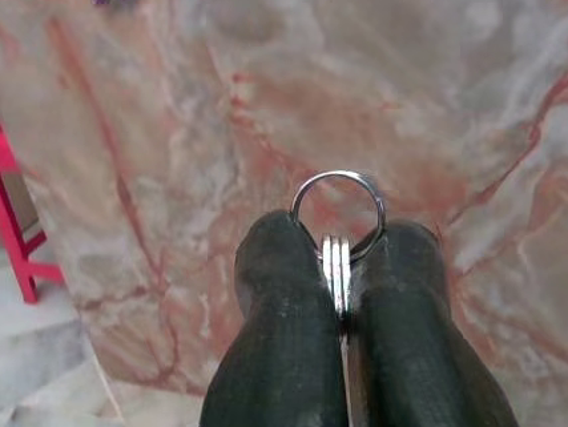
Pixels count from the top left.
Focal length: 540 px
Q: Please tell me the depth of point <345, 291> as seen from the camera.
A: Approx. 0.090 metres
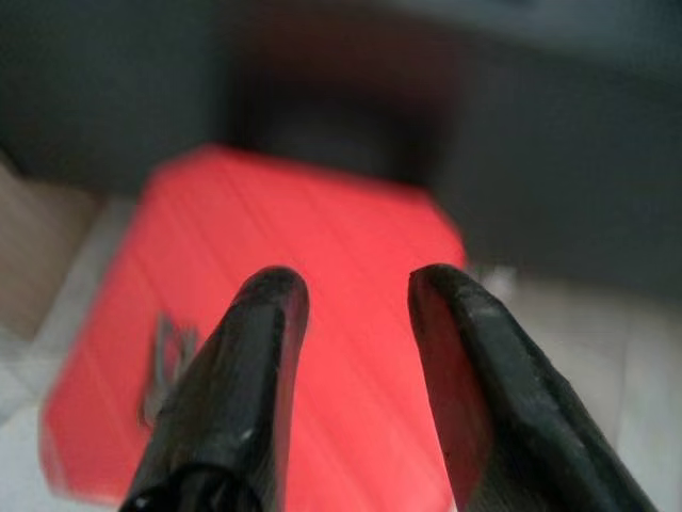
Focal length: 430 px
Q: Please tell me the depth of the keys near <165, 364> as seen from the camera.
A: Approx. 0.269 metres
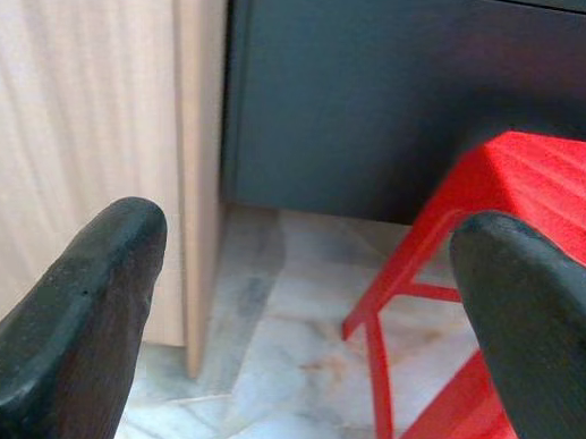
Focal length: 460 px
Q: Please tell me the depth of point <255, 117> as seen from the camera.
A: Approx. 0.559 metres
